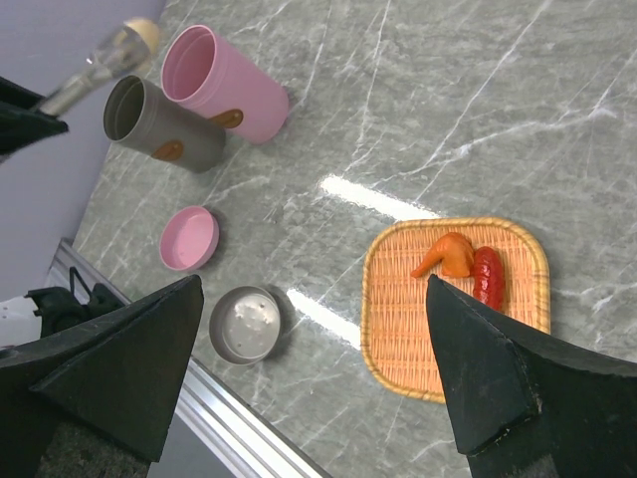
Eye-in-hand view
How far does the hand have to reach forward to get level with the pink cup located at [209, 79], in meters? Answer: 0.380 m.
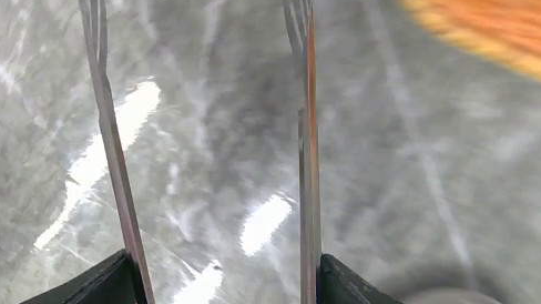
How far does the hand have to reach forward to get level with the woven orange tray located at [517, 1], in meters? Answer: 0.135 m.
